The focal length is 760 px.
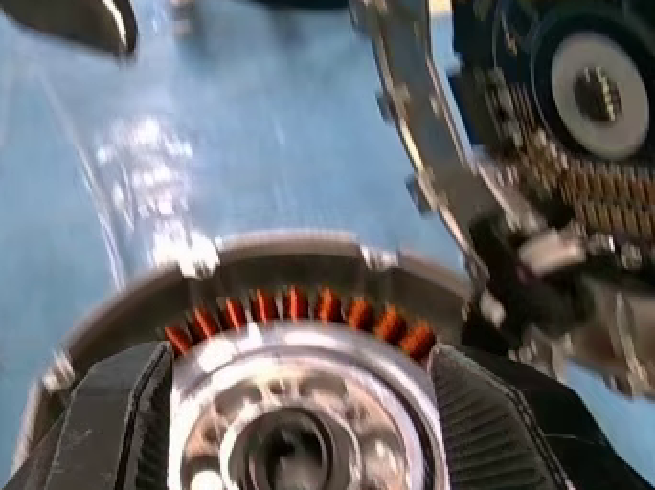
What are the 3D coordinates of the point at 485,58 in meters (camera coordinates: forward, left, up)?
(0.118, -0.023, 0.027)

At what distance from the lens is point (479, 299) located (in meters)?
0.139

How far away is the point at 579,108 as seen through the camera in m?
0.108

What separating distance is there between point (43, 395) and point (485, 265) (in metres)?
0.081

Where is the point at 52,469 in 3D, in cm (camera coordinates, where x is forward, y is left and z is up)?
(6.7, 2.5, -2.1)

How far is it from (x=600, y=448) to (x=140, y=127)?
0.178m

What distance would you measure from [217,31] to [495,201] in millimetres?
160

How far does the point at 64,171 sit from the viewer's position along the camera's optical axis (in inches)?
8.42

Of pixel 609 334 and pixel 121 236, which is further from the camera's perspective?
pixel 121 236

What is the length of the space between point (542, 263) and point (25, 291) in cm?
12.6

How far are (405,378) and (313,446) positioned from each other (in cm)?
2.1

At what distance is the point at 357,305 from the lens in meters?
0.148

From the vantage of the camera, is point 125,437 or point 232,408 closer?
point 125,437

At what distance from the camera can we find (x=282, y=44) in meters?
0.252

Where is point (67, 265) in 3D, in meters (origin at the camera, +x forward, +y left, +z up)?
(0.191, 0.067, -0.005)

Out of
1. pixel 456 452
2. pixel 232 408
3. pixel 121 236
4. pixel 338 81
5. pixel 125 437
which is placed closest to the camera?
pixel 125 437

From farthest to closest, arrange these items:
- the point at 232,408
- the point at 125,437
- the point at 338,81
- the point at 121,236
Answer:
the point at 338,81 → the point at 121,236 → the point at 232,408 → the point at 125,437

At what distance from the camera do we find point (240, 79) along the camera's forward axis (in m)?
0.240

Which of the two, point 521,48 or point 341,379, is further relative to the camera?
point 341,379

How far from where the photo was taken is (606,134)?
0.106 meters

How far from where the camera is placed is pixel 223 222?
19.9cm

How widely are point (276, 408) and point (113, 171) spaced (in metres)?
0.110

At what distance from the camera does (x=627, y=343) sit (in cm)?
11.2
